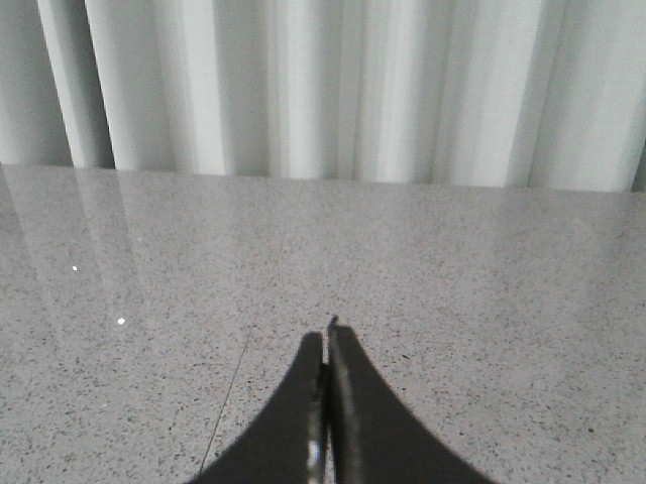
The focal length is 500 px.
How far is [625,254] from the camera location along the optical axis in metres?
0.523

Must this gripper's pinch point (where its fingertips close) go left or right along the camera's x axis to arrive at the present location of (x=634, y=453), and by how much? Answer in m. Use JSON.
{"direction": "right", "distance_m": 0.188}

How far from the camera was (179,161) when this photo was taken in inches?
29.50

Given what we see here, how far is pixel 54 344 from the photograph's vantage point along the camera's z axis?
38.5cm

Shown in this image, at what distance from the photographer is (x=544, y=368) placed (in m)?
0.368

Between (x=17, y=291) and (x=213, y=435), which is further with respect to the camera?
(x=17, y=291)

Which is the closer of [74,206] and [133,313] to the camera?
[133,313]

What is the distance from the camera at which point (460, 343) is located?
39.1 centimetres

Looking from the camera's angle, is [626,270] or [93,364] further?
[626,270]

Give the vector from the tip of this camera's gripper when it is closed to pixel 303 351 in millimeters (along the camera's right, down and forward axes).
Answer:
(-6, -7, -16)

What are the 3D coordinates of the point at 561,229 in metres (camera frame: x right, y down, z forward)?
(0.276, -0.001, 0.571)

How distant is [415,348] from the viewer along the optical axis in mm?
385

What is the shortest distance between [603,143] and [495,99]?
0.154m

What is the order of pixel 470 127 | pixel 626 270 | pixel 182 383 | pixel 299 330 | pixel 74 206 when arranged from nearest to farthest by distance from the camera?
1. pixel 182 383
2. pixel 299 330
3. pixel 626 270
4. pixel 74 206
5. pixel 470 127

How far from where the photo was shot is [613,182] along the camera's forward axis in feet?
2.189

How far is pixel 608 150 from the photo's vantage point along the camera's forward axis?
0.655m

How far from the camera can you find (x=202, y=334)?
1.304 ft

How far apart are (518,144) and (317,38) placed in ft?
0.981

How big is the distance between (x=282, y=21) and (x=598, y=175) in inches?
18.27

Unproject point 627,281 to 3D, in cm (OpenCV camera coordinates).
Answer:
(29.1, 4.9, 47.5)

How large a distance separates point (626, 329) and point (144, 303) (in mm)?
404

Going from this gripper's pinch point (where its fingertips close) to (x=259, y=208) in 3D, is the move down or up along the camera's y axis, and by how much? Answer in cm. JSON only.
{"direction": "up", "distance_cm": 5.9}

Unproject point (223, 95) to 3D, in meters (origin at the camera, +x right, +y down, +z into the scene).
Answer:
(-0.127, -0.178, 0.657)

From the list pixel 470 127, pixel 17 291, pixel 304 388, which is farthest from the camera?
pixel 470 127

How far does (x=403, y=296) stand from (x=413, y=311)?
0.023 metres

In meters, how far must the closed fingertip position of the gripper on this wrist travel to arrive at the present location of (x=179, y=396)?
0.256

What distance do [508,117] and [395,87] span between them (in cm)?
15.2
